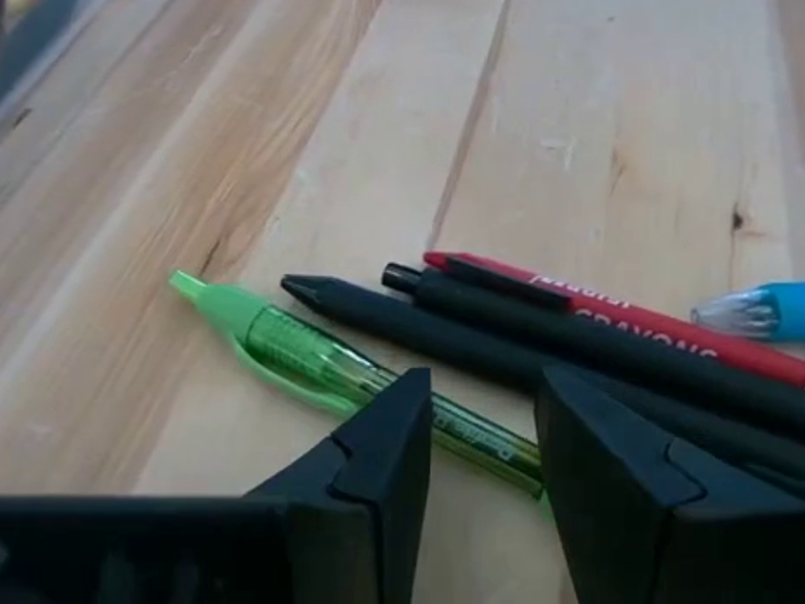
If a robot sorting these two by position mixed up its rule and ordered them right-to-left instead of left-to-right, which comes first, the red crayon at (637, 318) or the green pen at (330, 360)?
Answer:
The red crayon
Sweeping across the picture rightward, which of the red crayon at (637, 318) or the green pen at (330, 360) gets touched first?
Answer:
The green pen
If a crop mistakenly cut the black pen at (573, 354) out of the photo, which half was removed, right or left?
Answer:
Right
